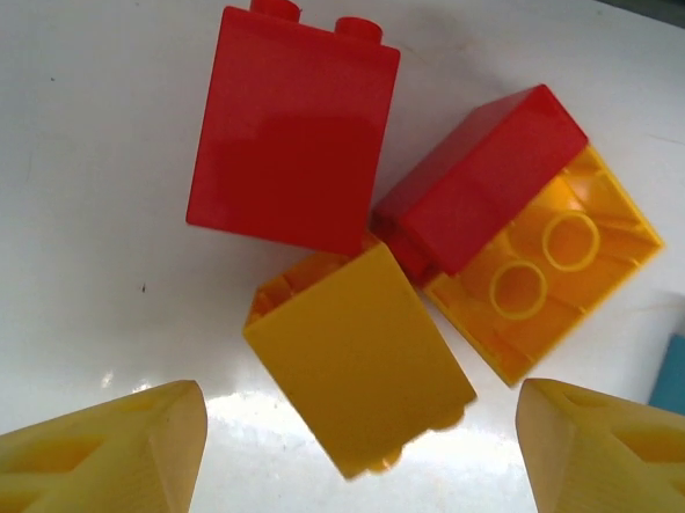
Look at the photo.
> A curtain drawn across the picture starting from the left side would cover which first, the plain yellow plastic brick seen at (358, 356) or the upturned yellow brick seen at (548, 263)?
The plain yellow plastic brick.
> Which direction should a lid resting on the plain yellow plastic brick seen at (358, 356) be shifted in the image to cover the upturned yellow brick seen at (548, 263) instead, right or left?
Right.
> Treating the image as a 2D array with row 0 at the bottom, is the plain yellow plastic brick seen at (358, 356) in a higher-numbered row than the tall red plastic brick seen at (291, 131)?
No.
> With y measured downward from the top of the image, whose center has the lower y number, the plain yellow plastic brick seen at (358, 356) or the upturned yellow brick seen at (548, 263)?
The upturned yellow brick.
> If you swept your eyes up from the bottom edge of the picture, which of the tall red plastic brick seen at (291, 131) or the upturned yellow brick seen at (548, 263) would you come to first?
The upturned yellow brick.
